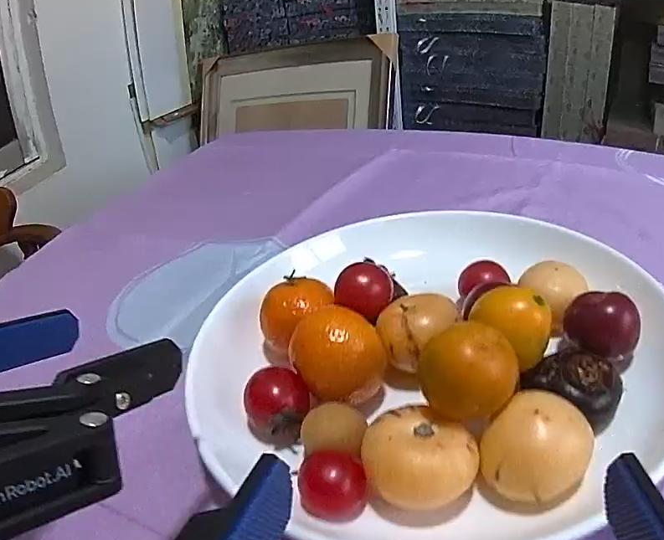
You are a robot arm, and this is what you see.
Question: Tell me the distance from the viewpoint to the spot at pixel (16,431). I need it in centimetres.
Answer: Estimated at 9.9 cm.

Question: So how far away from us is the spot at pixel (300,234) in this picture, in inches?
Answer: About 17.5 in.

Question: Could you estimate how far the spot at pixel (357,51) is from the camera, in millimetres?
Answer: Looks like 1293 mm.

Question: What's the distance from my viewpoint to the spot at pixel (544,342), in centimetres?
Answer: It's 20.6 cm away.

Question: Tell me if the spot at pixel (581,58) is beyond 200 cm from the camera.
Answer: No.

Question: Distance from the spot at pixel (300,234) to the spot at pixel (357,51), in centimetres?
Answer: The distance is about 101.4 cm.

